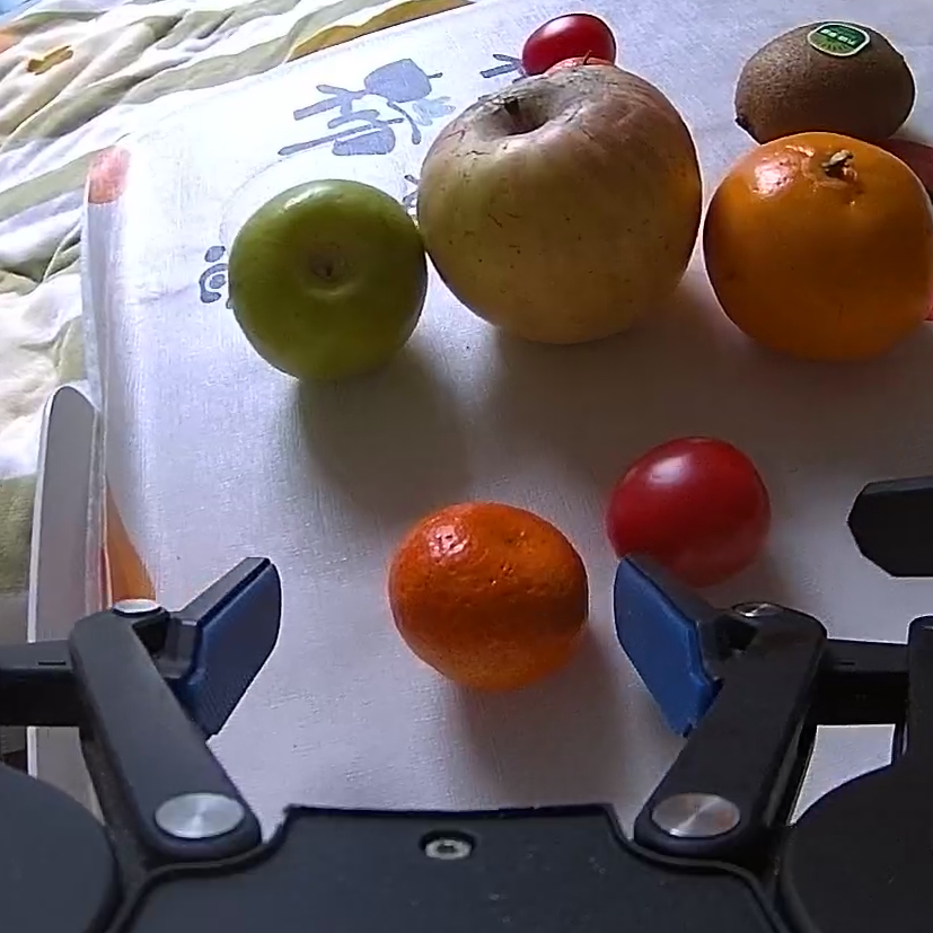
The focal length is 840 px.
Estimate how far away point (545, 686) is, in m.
0.162
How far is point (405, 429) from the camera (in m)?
0.212
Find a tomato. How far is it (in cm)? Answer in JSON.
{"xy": [691, 504], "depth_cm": 15.6}
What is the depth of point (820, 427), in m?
0.186
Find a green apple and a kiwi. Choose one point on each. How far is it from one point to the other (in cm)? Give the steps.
Green apple: pixel (327, 265), depth ≈ 19.7 cm
Kiwi: pixel (798, 87), depth ≈ 22.8 cm
Offset in the image plane ≈ 14.8 cm
Depth offset = 22.8 - 19.7 = 3.1 cm
Distance = √(offset in the image plane² + depth offset²) = √(14.8² + 3.1²) = 15.1 cm
